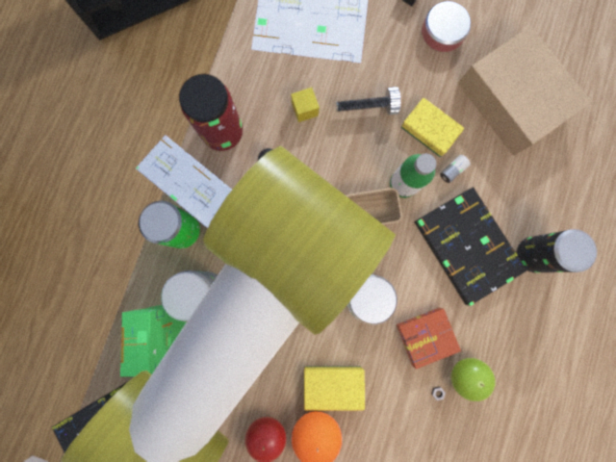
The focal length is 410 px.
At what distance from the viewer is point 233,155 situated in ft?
2.50

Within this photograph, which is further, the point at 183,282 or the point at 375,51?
the point at 375,51

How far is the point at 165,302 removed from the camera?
0.60 metres

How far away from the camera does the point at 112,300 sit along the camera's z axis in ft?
5.38

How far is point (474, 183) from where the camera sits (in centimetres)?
76.3

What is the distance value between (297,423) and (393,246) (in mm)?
341

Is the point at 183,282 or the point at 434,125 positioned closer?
the point at 183,282

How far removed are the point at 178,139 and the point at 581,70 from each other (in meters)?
1.41

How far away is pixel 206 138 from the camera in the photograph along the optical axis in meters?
0.69

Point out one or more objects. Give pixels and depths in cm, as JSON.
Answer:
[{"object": "bolt", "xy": [373, 103], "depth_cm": 74.5}, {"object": "can", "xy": [557, 252], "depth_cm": 62.9}, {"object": "jar", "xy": [186, 293], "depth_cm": 59.9}]

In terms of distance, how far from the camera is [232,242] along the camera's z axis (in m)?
0.29

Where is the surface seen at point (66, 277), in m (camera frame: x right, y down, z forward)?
(-0.964, 0.187, 1.647)

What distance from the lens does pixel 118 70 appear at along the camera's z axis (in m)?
1.75

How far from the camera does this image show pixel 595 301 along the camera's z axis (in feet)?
2.44

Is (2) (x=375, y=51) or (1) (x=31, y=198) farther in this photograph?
(1) (x=31, y=198)

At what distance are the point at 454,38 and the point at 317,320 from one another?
0.68 metres

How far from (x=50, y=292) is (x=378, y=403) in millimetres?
1474

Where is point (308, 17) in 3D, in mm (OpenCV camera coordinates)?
(1, -411, 795)
